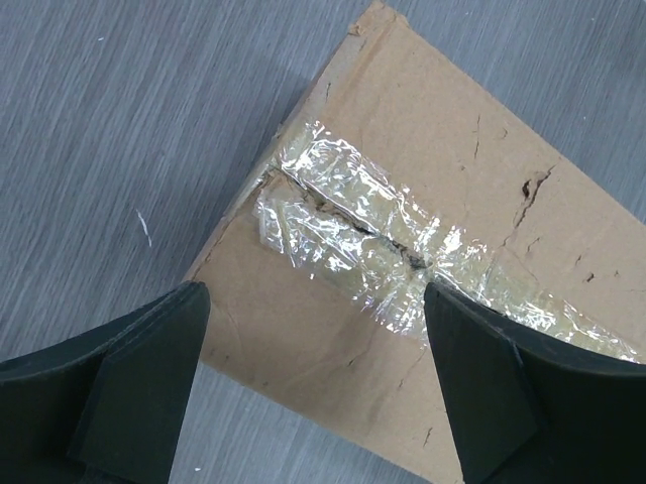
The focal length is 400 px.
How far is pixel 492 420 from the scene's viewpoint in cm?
9.0

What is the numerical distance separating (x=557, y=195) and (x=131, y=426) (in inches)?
7.67

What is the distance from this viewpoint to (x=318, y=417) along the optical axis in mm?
165

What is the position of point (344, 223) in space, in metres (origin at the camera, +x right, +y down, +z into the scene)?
(0.008, -0.009, 0.162)

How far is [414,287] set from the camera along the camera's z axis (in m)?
0.173

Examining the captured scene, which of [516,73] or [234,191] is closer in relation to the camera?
[234,191]

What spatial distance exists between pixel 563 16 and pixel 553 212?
0.209 m

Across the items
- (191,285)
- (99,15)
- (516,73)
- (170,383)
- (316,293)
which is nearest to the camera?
(170,383)

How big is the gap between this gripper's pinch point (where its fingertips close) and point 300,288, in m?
0.012

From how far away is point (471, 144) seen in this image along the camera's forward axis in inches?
6.88

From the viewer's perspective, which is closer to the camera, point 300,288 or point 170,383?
point 170,383

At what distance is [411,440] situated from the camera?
178mm

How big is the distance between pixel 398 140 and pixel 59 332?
0.727 feet

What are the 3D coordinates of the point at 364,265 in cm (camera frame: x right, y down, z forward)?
(1.7, 0.9, 16.6)

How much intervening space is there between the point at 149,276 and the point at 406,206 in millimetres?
164

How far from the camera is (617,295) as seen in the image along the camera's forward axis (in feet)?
0.659

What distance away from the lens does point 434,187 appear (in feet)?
0.563

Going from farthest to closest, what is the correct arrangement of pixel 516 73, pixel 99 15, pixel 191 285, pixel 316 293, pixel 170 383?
pixel 516 73
pixel 99 15
pixel 316 293
pixel 191 285
pixel 170 383

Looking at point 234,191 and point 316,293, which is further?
point 234,191

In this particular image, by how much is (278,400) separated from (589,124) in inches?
12.62

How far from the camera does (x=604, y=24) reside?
12.22 inches

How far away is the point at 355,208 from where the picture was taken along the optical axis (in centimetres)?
16.3

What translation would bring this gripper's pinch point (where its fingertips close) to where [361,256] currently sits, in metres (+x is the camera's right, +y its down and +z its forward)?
(0.019, -0.013, 0.016)

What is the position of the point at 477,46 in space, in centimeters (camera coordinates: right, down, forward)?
(11.2, -14.4, 28.5)

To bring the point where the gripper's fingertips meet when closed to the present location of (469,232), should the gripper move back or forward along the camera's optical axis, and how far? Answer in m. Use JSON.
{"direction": "forward", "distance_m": 0.029}

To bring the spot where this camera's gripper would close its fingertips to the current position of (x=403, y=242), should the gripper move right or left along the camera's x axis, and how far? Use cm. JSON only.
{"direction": "right", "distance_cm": 3.7}

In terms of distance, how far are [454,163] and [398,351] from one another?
8.6cm
